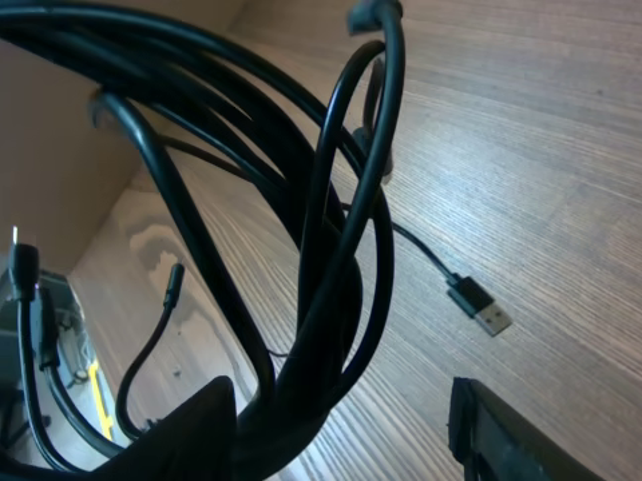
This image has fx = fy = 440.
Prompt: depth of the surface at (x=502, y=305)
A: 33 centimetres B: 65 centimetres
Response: A

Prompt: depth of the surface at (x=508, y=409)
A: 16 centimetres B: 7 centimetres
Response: B

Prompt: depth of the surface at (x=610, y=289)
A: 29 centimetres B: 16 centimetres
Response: A

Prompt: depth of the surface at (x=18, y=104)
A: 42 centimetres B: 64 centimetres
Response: B

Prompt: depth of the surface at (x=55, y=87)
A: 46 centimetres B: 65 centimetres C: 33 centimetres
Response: B

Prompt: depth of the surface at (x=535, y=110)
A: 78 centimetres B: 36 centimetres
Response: B

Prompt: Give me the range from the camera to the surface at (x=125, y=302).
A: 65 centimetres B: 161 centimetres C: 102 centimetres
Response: A

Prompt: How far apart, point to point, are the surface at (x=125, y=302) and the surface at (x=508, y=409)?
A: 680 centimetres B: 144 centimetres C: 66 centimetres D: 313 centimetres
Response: C

